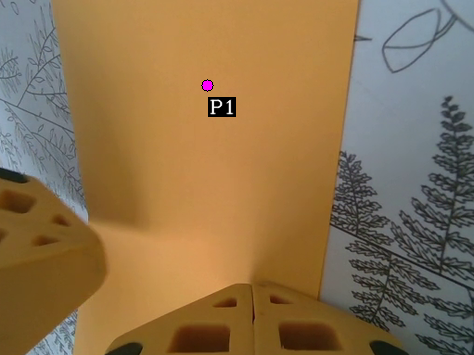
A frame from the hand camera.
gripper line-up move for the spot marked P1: left by 1.1cm, up by 5.2cm
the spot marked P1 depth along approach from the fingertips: 1.4cm
